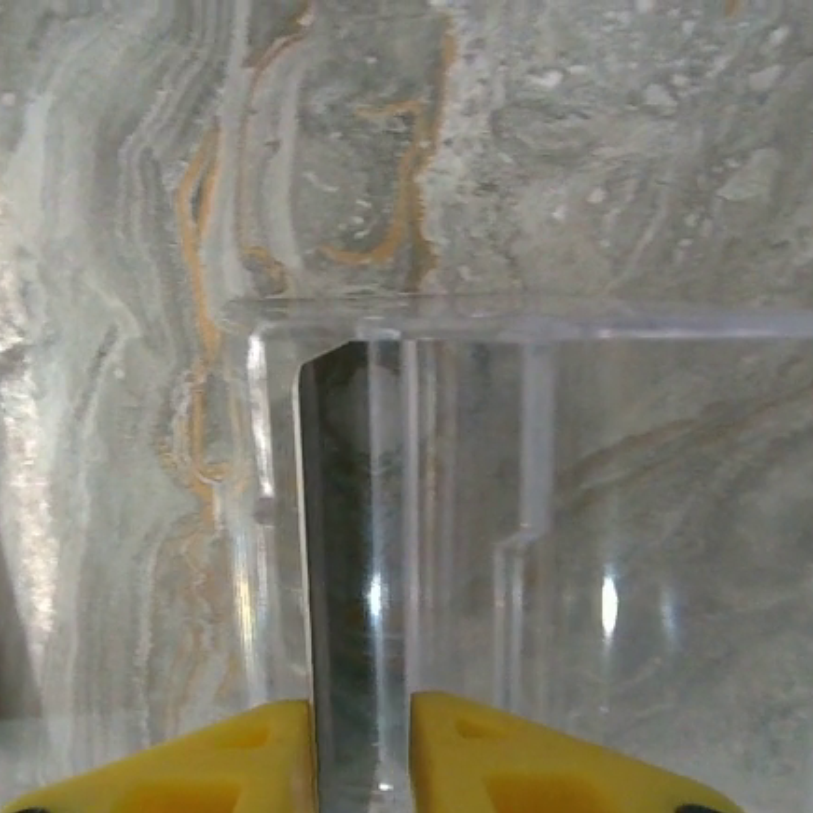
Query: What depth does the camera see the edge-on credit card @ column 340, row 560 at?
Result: 14.0 cm
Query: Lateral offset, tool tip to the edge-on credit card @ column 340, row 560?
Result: left by 0.3 cm
